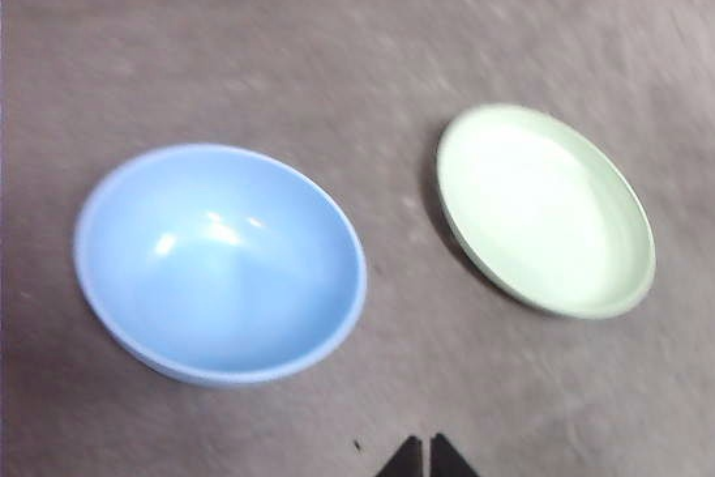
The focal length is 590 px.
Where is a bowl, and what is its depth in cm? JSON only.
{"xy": [219, 262], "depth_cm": 34.0}
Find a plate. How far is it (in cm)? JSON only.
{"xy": [547, 209], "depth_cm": 49.9}
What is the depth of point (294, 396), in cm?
33.4
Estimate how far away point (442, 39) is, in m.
0.56
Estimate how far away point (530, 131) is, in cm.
51.9
